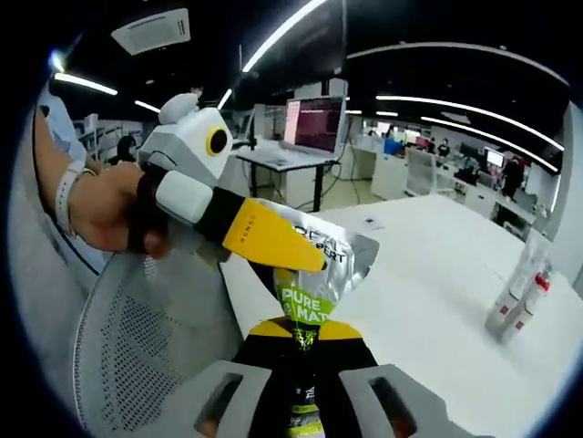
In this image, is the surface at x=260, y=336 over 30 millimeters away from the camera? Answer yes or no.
Yes.
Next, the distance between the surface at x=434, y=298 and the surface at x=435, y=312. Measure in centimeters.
3.3 centimeters.
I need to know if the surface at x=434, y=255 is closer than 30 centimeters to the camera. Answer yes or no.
No.
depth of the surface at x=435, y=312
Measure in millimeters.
245 millimeters.
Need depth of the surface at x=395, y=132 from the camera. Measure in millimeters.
4429 millimeters.
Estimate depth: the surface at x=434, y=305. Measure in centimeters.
25.9 centimeters.
